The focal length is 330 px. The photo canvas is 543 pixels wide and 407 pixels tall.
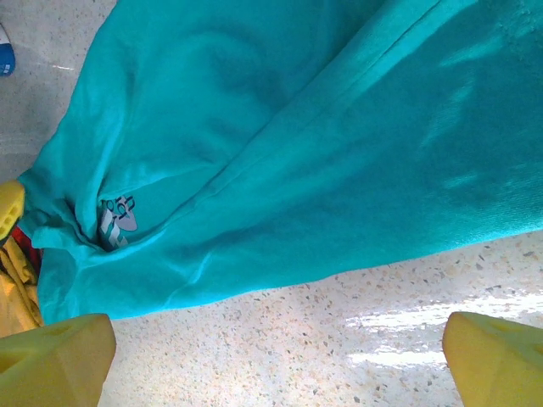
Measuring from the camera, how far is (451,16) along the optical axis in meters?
0.114

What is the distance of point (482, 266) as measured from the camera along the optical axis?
0.128 m

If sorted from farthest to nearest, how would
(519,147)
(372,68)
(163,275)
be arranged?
(163,275), (372,68), (519,147)

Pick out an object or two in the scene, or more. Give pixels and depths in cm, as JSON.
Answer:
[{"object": "hem", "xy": [339, 254], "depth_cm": 16.1}]

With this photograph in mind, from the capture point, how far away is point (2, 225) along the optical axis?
1.102ft

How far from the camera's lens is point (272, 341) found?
0.708ft

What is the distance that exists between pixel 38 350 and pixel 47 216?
0.366 m

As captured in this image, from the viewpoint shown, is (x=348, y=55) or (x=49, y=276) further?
(x=49, y=276)

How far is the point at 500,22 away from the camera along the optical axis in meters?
0.107

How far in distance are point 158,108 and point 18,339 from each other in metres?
0.178

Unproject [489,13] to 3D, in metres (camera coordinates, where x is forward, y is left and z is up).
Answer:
(0.107, -0.071, 0.063)

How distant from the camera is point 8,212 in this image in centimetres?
33.8

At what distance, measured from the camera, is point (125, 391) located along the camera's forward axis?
40.9cm

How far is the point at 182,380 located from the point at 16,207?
25.1cm

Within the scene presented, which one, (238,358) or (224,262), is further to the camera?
(238,358)

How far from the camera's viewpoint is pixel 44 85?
361 millimetres

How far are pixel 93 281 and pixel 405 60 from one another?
34.6 centimetres

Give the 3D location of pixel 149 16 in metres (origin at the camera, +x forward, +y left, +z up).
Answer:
(0.203, 0.076, 0.118)
